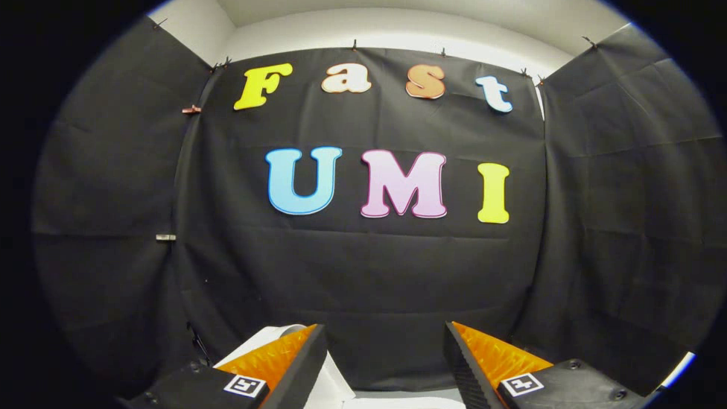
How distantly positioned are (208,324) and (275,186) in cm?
83.7

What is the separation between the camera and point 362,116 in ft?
3.284

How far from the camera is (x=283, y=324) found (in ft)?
2.897

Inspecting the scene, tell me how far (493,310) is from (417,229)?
58.2 centimetres

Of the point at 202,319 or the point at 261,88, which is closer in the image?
the point at 202,319

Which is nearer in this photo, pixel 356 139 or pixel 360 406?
pixel 360 406

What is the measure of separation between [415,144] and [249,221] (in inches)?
30.36

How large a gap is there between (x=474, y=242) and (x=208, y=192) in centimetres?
118.9

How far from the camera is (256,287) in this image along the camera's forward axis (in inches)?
35.21

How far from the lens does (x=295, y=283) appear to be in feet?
2.932

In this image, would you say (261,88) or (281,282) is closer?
(281,282)

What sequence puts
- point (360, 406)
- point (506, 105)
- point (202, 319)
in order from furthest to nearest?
point (506, 105)
point (202, 319)
point (360, 406)

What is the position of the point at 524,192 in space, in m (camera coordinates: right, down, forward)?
(0.748, -0.084, 0.966)

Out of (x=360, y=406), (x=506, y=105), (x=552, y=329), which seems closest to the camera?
(x=360, y=406)

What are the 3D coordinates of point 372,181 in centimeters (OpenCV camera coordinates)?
(3.5, -10.5, 96.0)

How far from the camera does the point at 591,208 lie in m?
0.682

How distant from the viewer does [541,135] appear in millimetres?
987

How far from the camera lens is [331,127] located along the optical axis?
99.4 cm

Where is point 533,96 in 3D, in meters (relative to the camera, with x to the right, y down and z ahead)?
(0.932, -0.752, 1.010)

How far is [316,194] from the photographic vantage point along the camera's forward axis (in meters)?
0.946

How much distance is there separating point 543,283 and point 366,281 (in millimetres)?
848

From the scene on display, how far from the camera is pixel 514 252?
935 mm

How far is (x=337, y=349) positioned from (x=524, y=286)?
0.939 metres
